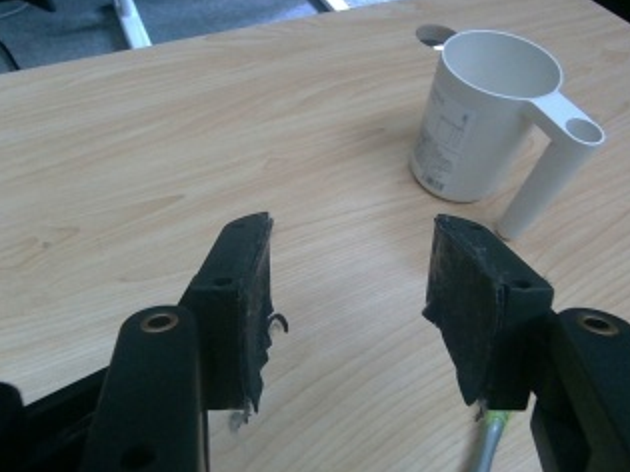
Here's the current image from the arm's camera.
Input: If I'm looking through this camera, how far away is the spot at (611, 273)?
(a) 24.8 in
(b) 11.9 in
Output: b
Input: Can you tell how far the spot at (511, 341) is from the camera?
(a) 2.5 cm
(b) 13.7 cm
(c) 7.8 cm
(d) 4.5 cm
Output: c
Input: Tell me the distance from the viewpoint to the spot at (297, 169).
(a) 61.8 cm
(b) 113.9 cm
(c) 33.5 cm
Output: c
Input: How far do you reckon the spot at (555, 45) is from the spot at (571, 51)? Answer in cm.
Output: 1.8 cm
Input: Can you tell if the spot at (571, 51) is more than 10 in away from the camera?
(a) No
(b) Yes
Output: b
